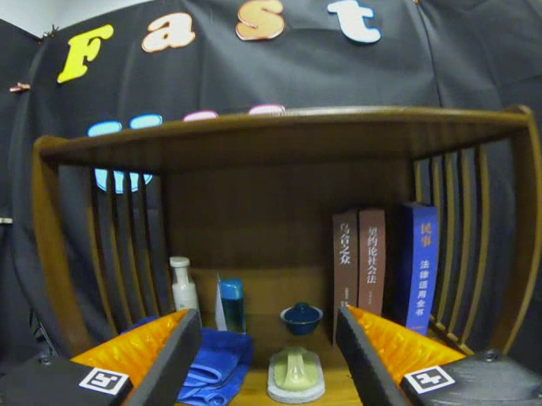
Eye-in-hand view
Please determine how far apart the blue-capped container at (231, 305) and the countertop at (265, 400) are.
around 0.202 metres

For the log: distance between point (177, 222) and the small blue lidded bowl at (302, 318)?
around 0.343 metres

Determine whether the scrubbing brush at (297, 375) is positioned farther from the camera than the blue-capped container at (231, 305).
no

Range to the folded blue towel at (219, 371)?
around 0.292 metres

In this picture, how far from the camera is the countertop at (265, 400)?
around 0.289 metres

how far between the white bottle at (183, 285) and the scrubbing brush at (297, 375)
around 0.265 metres

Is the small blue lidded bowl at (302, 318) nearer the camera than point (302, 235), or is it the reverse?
the small blue lidded bowl at (302, 318)

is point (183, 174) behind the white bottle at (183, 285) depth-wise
yes

